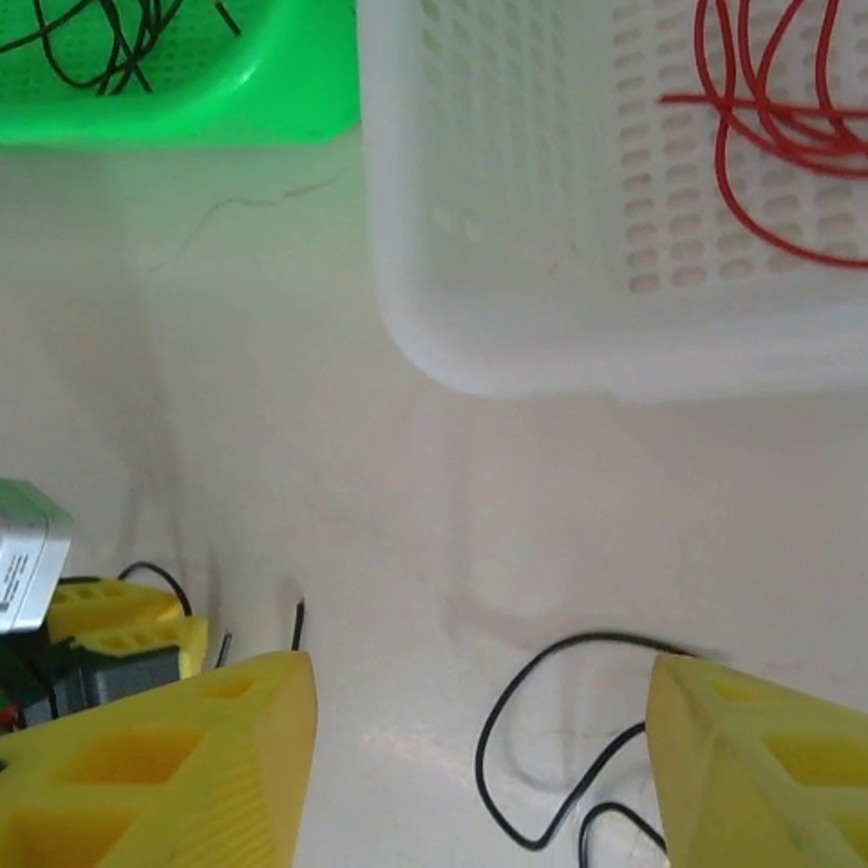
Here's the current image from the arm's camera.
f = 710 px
Input: Which is more near to the fingers, the green basket seen at (281, 82) or the white basket seen at (561, 252)?
Output: the white basket
